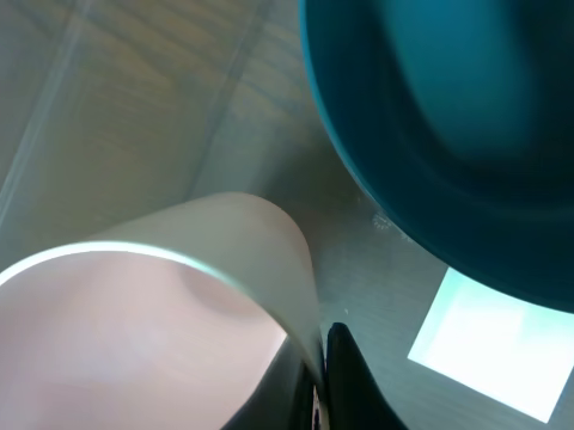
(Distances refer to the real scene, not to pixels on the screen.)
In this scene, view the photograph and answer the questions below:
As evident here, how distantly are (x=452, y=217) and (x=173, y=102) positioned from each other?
158 mm

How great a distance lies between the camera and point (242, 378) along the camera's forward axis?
144 mm

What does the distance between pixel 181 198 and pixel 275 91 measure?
0.076 m

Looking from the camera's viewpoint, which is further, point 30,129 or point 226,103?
point 30,129

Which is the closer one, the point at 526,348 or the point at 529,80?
the point at 529,80

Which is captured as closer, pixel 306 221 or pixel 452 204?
pixel 452 204

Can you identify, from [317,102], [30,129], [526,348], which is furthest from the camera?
[30,129]

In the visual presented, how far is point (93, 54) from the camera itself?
22.5 centimetres

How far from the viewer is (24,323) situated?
102mm

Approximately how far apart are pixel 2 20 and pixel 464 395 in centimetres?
32.6

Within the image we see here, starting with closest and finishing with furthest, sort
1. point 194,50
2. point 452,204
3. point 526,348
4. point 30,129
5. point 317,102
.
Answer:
1. point 317,102
2. point 452,204
3. point 526,348
4. point 194,50
5. point 30,129

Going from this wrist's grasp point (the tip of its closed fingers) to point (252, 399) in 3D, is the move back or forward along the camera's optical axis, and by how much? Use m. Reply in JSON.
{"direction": "back", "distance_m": 0.034}

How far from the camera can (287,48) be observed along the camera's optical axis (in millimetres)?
202

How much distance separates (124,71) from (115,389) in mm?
170

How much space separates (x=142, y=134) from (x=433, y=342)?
0.188 m

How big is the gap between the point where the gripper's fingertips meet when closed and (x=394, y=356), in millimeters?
112

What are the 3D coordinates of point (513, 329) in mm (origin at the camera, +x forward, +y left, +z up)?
(178, -109, -55)

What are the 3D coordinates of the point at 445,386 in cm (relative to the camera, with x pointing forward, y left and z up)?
(18.5, -7.8, -8.4)

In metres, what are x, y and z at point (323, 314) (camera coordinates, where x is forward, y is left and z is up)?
(0.197, -0.019, -0.051)

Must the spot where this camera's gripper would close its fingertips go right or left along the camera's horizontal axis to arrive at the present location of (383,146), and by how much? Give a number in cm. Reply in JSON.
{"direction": "right", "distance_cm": 2.8}

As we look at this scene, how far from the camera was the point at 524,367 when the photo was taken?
177 millimetres

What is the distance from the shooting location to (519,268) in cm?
10.6

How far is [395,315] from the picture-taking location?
7.46 inches

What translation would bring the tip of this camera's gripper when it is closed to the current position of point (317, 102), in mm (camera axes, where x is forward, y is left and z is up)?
(9, -1, 65)

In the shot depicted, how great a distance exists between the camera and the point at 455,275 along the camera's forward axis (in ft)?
0.600

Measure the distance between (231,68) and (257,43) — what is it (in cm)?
1.9

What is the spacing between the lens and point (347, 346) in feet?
0.255
